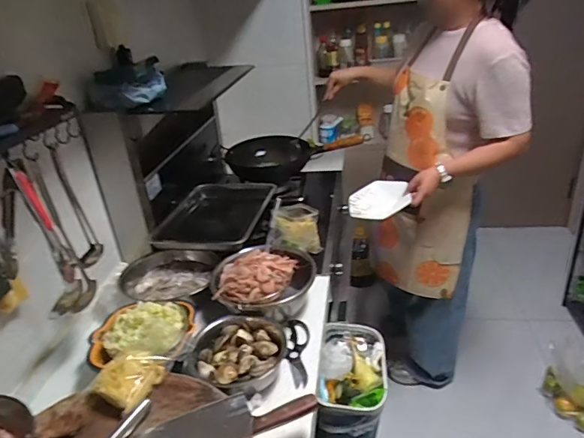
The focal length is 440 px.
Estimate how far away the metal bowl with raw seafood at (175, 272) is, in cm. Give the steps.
Opposite edges: (119, 276), (211, 273)
Real span ≈ 25.0 cm
Span in pixels = √((211 - 119)² + (276 - 273)²) = 92 px
Distance from the camera = focal length × real span / span in pixels = 440 × 25.0 / 92 = 119.6 cm
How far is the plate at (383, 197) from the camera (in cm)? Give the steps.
Opposite edges: (347, 200), (412, 200)
Real span ≈ 20.2 cm
Span in pixels = 412 - 347 = 65 px
Distance from the camera = focal length × real span / span in pixels = 440 × 20.2 / 65 = 136.7 cm
